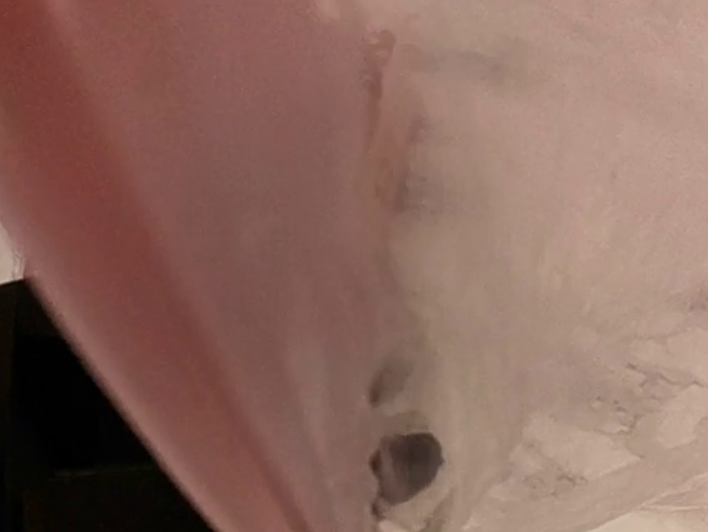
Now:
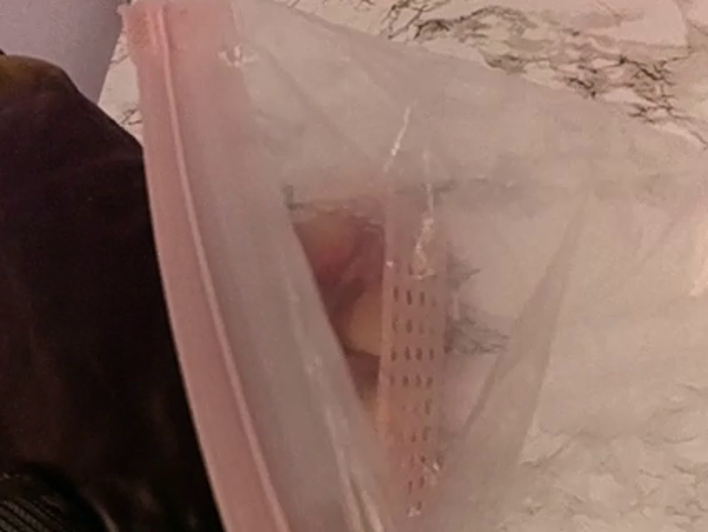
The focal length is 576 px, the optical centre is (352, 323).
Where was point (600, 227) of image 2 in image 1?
[593, 125]
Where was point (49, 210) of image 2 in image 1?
moved
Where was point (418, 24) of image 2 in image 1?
out of view
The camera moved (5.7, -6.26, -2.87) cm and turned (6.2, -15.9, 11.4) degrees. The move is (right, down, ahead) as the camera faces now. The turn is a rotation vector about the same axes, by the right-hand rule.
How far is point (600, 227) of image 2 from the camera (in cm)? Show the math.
Same point in image 1: (593, 125)
Lens distortion: too large to triangulate
Depth ≈ 29.0 cm
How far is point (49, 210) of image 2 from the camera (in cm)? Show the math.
Same point in image 1: it moved, so can't triangulate
Depth ≈ 8.3 cm
